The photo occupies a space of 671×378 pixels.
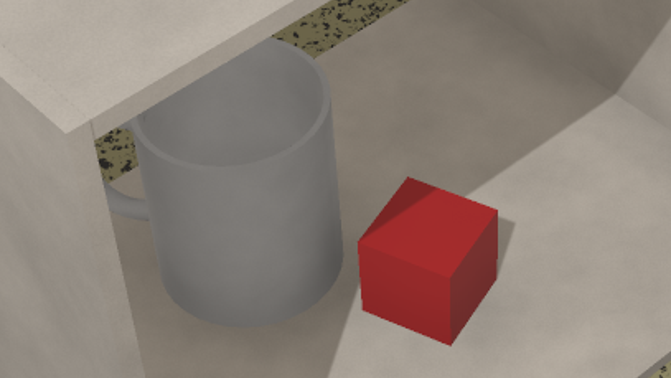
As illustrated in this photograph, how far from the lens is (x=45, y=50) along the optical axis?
466 mm

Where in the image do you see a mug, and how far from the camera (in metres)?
(246, 215), 0.740 metres

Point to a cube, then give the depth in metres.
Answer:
[429, 259], 0.752 metres

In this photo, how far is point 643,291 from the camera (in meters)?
0.792

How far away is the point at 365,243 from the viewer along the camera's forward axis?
0.761m

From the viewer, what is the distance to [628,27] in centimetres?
84.9

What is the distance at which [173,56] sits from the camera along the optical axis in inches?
18.16

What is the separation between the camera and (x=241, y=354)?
780mm

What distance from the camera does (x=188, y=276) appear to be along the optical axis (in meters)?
0.777

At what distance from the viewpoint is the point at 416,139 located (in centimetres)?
87.0

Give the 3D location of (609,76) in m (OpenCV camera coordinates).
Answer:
(0.136, -0.056, 0.881)
